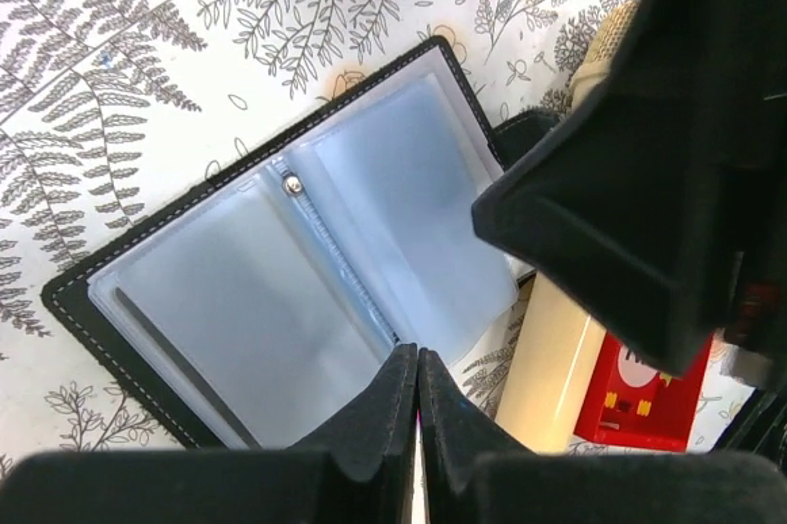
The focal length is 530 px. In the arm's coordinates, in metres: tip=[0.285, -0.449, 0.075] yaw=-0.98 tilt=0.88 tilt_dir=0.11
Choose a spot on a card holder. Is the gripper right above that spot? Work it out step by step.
Card holder: at (251, 306)
Going straight down, the gripper lands at: (358, 332)
Error right in the picture ≈ -0.035 m
Error up in the picture ≈ 0.012 m
Picture right, in the arm's axes = (cos(yaw), sin(yaw)) = (cos(-0.98), sin(-0.98)) = (0.557, -0.830)
Picture up, in the arm's axes = (-sin(yaw), cos(yaw)) = (0.830, 0.557)
Move = error right · picture right + error up · picture up = -0.035 · (0.557, -0.830) + 0.012 · (0.830, 0.557) = (-0.010, 0.036) m
New position = tip + move = (0.285, -0.449) + (-0.010, 0.036) = (0.275, -0.413) m
Distance to move = √((-0.010)² + 0.036²) = 0.037 m
Lined up (within 0.02 m)? 0.037 ≥ 0.02, so no
